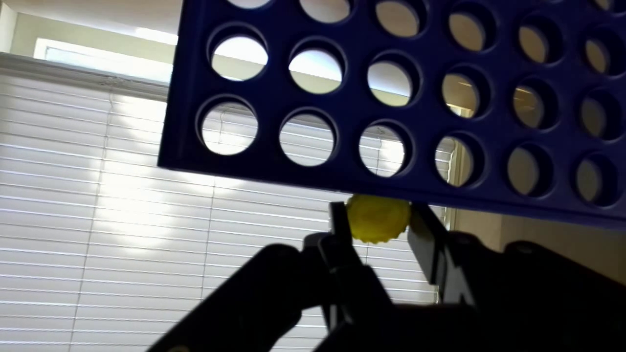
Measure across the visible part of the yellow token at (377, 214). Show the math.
Actual size ≈ 2.0 cm
Endpoints: (374, 243), (379, 197)
Apparent size = √((379 − 374)² + (243 − 197)²) = 46 px
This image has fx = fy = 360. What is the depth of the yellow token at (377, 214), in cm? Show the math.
Depth = focal length × actual size ÷ apparent size = 360 × 2.0 ÷ 46 = 15.7 cm
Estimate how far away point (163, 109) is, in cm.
68.3
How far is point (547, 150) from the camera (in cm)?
17.1
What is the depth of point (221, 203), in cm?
69.8
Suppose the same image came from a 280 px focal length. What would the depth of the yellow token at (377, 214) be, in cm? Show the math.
Depth = focal length × actual size ÷ apparent size = 280 × 2.0 ÷ 46 = 12.2 cm
